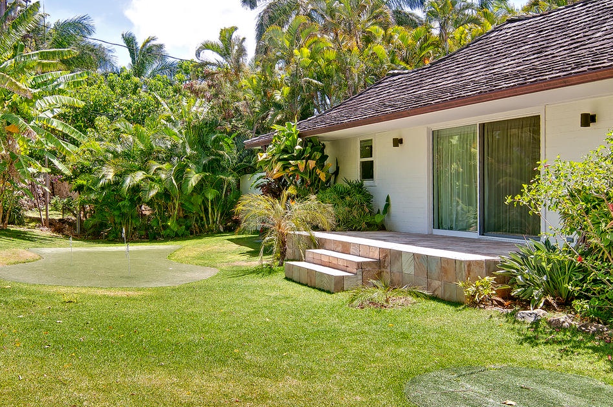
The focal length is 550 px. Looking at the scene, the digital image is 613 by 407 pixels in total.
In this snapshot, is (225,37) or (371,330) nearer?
(371,330)

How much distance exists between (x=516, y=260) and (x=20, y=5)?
25.7 metres

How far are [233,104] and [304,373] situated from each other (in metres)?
20.6

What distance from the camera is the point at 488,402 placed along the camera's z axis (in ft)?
13.4

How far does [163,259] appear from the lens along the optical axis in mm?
12374

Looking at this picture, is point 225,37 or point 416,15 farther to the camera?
point 416,15

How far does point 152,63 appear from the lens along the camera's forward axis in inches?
1532

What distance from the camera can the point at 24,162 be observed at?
618 inches

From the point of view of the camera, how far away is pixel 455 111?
9.97 m

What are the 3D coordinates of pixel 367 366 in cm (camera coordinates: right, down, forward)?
(54, 145, 492)

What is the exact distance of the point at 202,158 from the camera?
18.2 metres

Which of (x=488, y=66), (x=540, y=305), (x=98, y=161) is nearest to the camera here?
(x=540, y=305)

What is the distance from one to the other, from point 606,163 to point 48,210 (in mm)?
19042

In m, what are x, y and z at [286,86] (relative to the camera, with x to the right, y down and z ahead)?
(-0.80, -4.60, 21.87)

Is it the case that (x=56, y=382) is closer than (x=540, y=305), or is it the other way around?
(x=56, y=382)

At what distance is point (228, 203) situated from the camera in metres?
18.9

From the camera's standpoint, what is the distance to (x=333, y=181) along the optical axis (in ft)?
48.6

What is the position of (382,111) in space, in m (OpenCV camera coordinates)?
(1.54, -1.89, 11.46)

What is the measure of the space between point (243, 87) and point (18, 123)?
10.8 metres

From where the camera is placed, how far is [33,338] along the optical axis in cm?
538

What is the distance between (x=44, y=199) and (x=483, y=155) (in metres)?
16.9

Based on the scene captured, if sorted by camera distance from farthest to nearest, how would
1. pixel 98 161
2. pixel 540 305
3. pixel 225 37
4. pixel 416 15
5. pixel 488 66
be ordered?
pixel 416 15 → pixel 225 37 → pixel 98 161 → pixel 488 66 → pixel 540 305

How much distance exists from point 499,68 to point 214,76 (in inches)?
761
